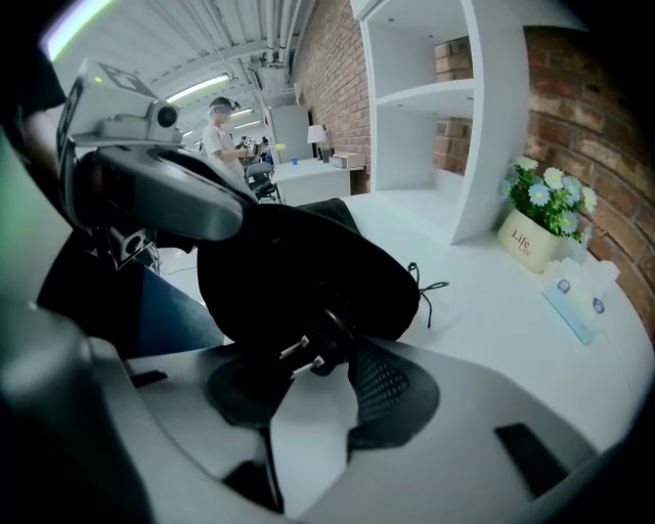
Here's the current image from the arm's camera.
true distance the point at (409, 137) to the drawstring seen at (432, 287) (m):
0.42
